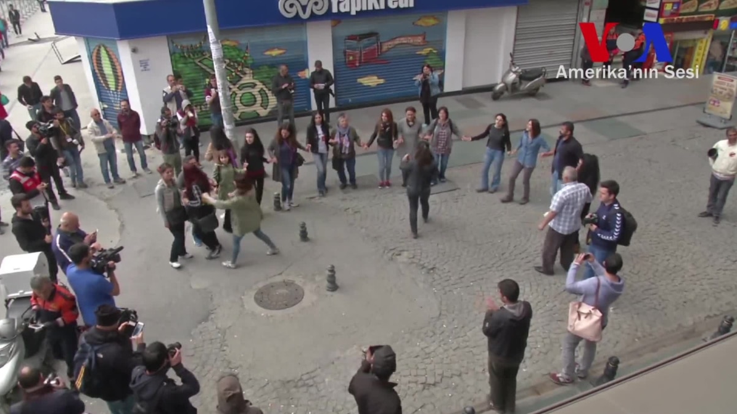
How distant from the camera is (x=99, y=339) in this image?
5.12 metres

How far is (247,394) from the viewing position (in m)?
6.75

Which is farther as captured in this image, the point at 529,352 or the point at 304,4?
the point at 304,4

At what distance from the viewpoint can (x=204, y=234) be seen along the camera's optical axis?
9381 millimetres

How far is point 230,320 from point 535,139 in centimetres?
597

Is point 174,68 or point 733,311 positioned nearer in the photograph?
point 733,311

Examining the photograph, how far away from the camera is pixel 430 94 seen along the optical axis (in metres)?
14.7

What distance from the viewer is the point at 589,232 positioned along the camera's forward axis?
7.79 metres

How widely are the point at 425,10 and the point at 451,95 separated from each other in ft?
9.14

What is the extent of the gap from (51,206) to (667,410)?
10797mm

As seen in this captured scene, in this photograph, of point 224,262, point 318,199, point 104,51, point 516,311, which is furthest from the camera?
point 104,51

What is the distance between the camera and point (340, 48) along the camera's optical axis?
51.7 ft

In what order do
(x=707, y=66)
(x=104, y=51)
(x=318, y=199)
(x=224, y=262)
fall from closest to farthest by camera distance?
1. (x=224, y=262)
2. (x=318, y=199)
3. (x=104, y=51)
4. (x=707, y=66)

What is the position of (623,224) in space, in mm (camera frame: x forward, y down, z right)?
(7435, 221, 3220)

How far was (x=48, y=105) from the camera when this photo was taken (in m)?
11.5

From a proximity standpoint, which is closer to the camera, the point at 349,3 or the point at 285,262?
the point at 285,262

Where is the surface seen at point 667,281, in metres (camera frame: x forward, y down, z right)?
(8.79, 1.11, 4.45)

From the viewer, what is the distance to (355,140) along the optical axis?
36.6ft

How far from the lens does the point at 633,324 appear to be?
25.9 ft

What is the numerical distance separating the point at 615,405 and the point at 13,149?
9666 millimetres

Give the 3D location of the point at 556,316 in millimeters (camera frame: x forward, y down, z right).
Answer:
(8016, 1497, 2558)

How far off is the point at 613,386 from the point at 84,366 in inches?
181

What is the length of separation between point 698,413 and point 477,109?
12.6 meters
